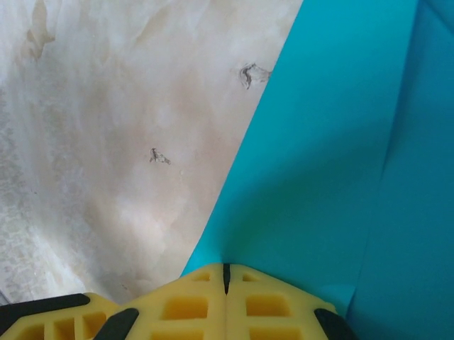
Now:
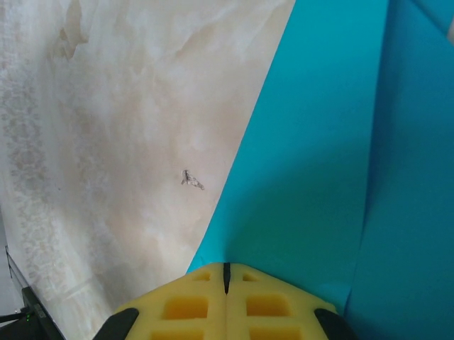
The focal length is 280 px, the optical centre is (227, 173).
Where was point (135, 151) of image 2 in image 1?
[106, 139]
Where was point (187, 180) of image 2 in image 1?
[155, 157]
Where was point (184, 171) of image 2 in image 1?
[151, 149]
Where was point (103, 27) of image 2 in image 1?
[68, 24]
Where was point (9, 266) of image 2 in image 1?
out of view
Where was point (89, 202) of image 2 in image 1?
[66, 199]
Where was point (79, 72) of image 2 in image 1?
[48, 71]
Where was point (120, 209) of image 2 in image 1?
[95, 200]
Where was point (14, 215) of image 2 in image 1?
out of view
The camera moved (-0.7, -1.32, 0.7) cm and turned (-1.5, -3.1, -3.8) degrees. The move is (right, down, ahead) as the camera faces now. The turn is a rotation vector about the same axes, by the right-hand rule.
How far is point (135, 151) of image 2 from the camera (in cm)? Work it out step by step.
In image 1: (106, 139)
Lens distortion: small
Without the rotation = (106, 139) rotated by (1.5, 3.1, 3.8) degrees = (126, 125)
Shift in y = 125 - 151 = -26 px
Pixels from centre = 125 - 173 = -48 px
Depth = (focal length × move down - pixels from centre × move ahead) / shift = (280 × (-1.32) - (-48) × 0.7) / (-26) = (-369.6 - (-33.6)) / (-26) = -336 / (-26) = 12.9 cm
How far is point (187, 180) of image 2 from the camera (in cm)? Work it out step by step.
In image 1: (155, 157)
Lens distortion: small
Without the rotation = (155, 157) rotated by (1.5, 3.1, 3.8) degrees = (172, 146)
Shift in y = 146 - 180 = -34 px
Pixels from centre = 146 - 173 = -27 px
Depth = (focal length × move down - pixels from centre × move ahead) / shift = (280 × (-1.32) - (-27) × 0.7) / (-34) = (-369.6 - (-18.9)) / (-34) = -350.7 / (-34) = 10.3 cm
